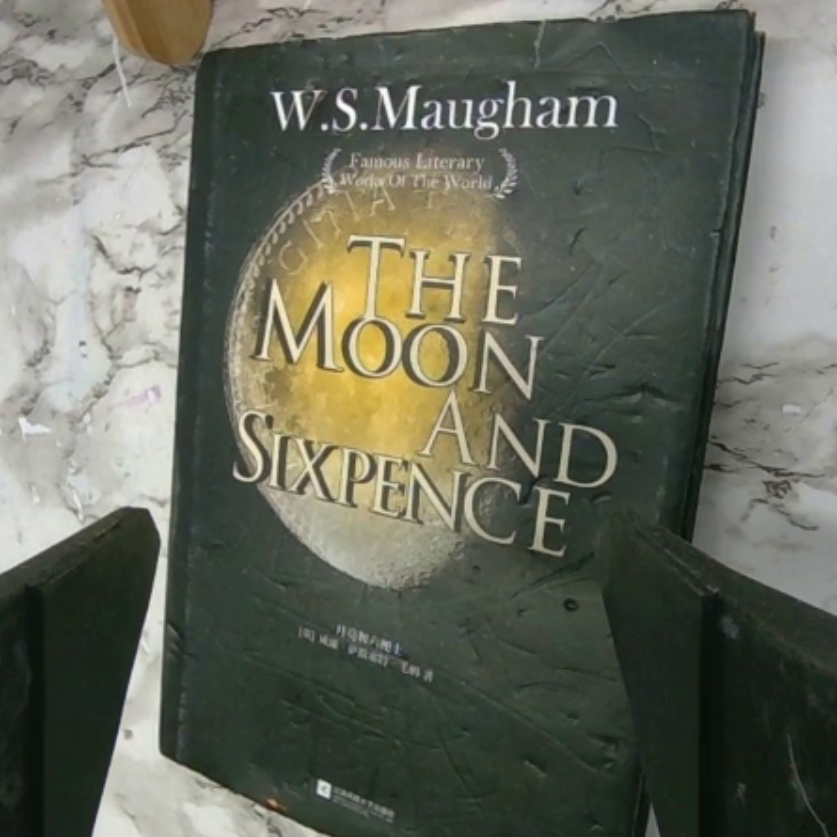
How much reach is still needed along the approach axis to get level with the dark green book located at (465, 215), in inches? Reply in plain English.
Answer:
Estimated 3 inches.
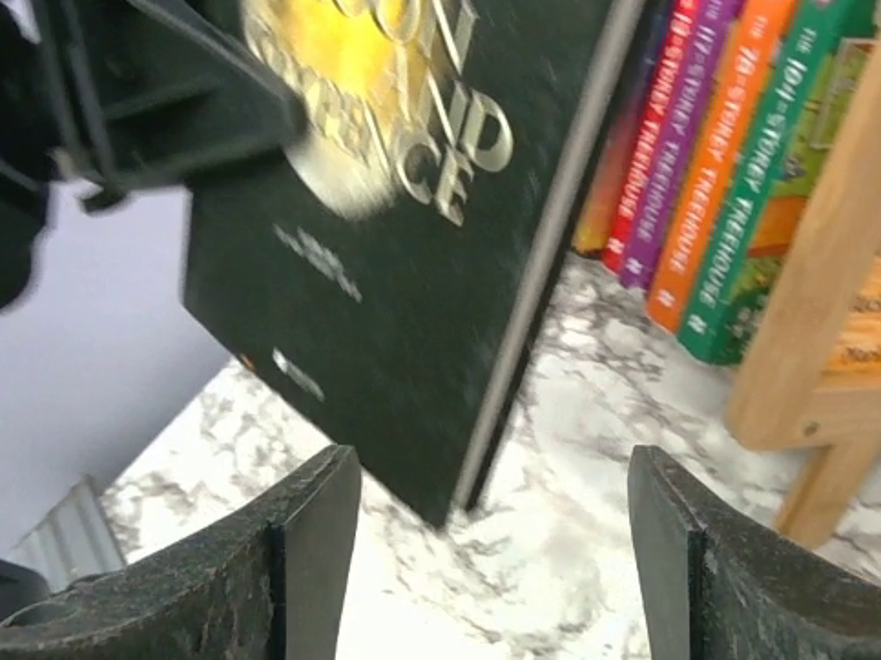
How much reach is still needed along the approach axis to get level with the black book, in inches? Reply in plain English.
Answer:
Estimated 4 inches.
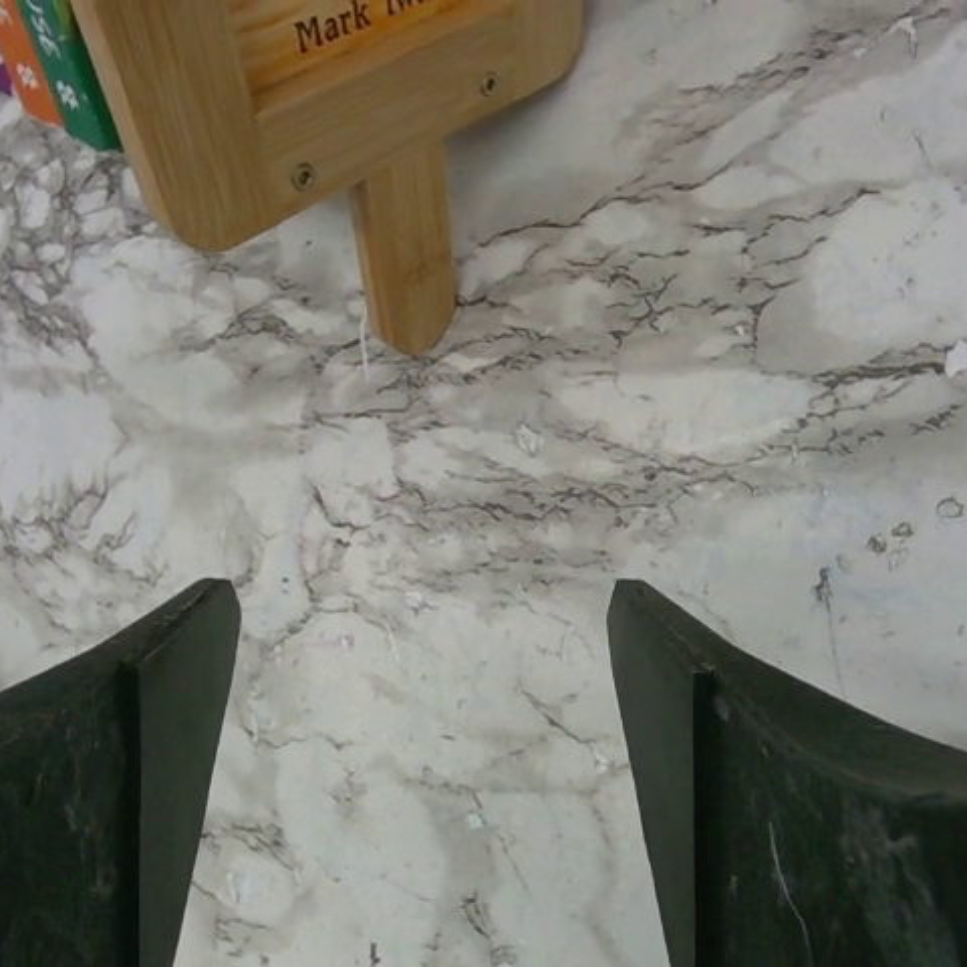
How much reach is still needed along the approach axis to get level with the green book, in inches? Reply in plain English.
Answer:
Estimated 5 inches.
